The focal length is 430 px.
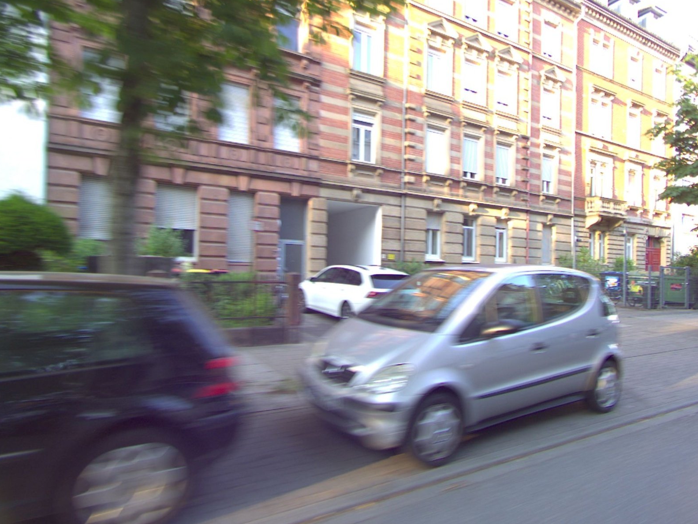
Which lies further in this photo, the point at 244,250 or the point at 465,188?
the point at 465,188

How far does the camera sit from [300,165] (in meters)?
16.0

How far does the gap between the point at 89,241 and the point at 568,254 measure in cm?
2246

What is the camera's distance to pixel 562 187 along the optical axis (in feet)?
78.2

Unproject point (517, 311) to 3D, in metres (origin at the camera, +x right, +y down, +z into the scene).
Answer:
(1.76, 0.49, 4.47)

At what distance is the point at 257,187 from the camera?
1517 cm

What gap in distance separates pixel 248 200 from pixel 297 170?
2.06m

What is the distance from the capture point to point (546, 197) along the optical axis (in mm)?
23110

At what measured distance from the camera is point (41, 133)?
1212 cm

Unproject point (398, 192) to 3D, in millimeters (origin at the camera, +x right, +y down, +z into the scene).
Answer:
(2070, -2780, 18147)

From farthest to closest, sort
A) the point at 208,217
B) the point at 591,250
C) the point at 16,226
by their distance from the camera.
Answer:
the point at 591,250 → the point at 208,217 → the point at 16,226

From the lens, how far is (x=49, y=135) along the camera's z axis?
1225cm

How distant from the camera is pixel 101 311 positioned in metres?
2.70

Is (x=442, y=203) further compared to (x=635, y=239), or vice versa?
(x=635, y=239)

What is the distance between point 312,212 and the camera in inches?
639

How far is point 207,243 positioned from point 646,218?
27.9 m

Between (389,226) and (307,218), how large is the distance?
3.66 metres

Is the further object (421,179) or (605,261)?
(605,261)

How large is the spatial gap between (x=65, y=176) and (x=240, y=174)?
4952 mm

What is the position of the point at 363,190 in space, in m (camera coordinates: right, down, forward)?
(0.58, -2.75, 17.33)

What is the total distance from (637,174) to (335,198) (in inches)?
866

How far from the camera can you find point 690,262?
1873cm

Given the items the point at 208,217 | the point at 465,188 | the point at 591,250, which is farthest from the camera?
the point at 591,250
